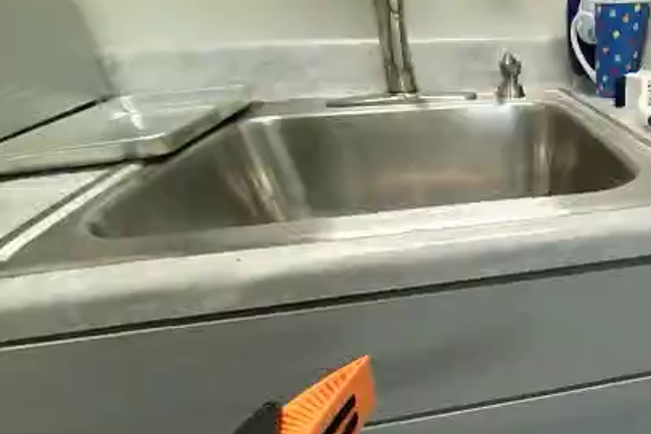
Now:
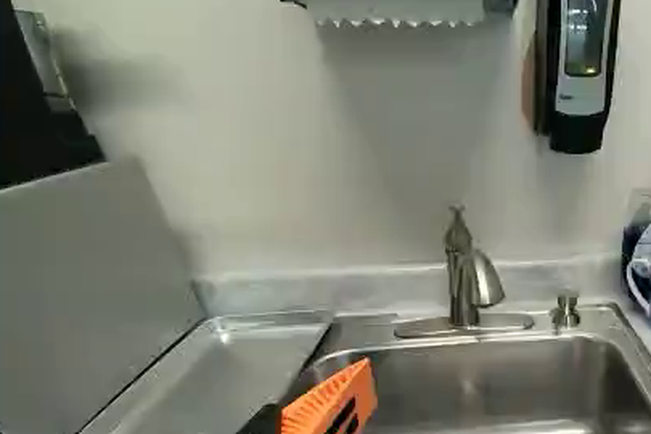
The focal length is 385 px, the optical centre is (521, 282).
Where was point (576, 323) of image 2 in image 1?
[521, 96]
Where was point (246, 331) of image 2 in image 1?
[162, 109]
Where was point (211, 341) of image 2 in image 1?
[123, 115]
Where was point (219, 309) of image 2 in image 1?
[126, 85]
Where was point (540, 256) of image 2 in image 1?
[482, 34]
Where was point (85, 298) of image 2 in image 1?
out of view
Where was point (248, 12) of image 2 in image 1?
out of view
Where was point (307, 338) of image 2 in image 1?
[230, 108]
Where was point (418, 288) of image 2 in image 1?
[350, 66]
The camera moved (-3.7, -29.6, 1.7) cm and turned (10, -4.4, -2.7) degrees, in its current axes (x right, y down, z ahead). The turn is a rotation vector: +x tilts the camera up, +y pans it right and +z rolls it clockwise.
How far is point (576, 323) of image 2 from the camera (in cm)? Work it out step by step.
Same point in image 1: (521, 96)
Lens distortion: small
With the camera's turn undone = (521, 96) rotated by (-10, 4.4, 2.7) degrees = (556, 174)
Disparity in y = 174 − 323 = -149 px
Pixels from centre = 174 − 282 = -108 px
Depth = (focal length × move down − pixels from centre × move ahead) ÷ disparity = (385 × (-29.6) − (-108) × 1.7) ÷ (-149) = (-11396 − (-183.6)) ÷ (-149) = -11212.4 ÷ (-149) = 75.3 cm
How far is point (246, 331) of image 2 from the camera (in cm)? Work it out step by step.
Same point in image 1: (162, 109)
Lens distortion: too large to triangulate
Estimated depth ≈ 71.3 cm
